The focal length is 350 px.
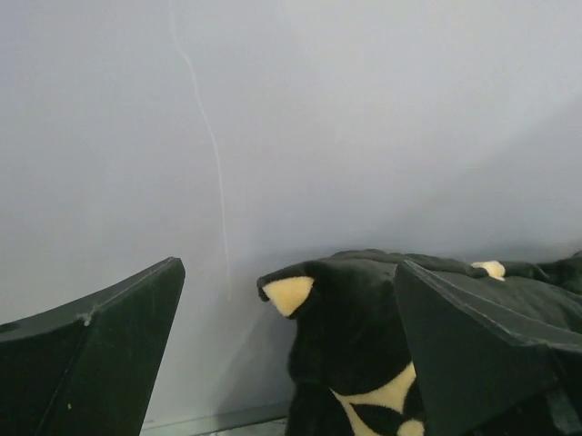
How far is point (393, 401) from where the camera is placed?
287mm

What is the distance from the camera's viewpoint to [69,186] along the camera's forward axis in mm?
272

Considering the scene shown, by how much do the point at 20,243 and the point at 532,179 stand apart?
549mm

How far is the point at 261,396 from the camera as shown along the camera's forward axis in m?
0.520

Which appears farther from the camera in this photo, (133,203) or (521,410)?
(133,203)

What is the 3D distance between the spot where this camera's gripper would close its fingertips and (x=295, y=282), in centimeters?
17.3

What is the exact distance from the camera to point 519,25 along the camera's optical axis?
0.312 m

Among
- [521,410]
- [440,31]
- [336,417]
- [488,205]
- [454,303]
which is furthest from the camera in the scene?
[488,205]

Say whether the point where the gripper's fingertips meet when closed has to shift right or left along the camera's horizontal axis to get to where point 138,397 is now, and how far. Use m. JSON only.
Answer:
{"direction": "left", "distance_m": 0.044}

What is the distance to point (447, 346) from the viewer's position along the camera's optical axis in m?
0.100

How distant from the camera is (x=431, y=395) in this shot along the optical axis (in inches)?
4.40

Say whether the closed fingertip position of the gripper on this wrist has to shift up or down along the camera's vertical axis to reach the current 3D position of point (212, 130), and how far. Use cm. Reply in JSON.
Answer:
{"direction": "up", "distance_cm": 9.3}

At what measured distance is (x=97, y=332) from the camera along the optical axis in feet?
0.283

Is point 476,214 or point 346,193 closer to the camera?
point 346,193

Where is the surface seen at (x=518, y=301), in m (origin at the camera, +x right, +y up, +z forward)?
(0.225, -0.078, 0.350)

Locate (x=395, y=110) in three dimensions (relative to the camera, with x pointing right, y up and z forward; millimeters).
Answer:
(92, 102, 319)

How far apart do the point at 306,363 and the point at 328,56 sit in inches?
11.07

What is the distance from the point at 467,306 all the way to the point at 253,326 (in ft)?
1.187

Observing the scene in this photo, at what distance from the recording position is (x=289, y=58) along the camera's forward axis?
27.0 centimetres

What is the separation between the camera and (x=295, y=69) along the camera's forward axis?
27.6cm

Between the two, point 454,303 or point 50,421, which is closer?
point 50,421

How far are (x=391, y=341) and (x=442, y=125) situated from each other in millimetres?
212

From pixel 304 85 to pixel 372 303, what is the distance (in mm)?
189

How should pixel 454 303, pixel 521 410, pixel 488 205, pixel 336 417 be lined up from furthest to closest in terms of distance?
1. pixel 488 205
2. pixel 336 417
3. pixel 454 303
4. pixel 521 410

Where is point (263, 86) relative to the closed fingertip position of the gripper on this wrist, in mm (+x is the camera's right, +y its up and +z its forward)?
(-20, 126, 127)

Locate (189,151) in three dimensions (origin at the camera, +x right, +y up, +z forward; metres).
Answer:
(-0.084, 0.058, 0.285)

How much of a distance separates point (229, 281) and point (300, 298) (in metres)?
0.092
